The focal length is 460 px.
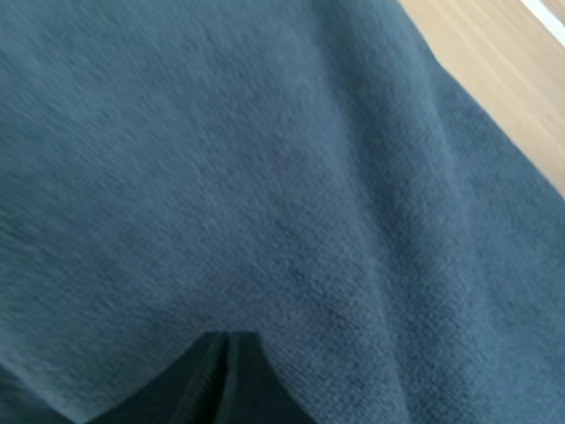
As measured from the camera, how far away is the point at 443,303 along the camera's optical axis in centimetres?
18.9

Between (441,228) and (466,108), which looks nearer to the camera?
(441,228)

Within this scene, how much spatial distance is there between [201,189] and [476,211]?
0.427ft

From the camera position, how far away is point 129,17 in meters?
0.189

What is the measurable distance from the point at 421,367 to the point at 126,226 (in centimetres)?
12.6

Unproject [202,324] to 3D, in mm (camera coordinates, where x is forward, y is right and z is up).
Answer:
(163, -28, -40)

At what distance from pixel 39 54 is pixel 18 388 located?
0.391ft

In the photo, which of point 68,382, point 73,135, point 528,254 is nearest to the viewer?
point 68,382

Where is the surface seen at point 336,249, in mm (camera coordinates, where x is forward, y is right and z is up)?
(182, 21, -15)

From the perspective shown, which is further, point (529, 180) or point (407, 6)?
point (529, 180)

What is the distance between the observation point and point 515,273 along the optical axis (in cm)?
21.8

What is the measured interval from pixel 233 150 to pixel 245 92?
0.089 ft

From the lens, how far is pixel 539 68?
0.783 feet

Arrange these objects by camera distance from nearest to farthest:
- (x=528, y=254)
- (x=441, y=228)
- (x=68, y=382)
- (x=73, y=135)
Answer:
(x=68, y=382), (x=73, y=135), (x=441, y=228), (x=528, y=254)

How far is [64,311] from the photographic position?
149 millimetres

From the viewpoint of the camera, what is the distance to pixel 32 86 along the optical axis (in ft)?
0.553

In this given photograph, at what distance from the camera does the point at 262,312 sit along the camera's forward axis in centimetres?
17.2

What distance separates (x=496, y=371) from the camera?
19.3cm

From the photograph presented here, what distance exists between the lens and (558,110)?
235mm

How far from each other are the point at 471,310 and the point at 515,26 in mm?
150

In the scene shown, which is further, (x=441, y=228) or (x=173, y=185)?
(x=441, y=228)

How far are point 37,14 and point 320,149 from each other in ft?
0.394

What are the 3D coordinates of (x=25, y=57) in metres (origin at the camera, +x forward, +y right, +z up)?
(0.171, -0.095, 0.057)
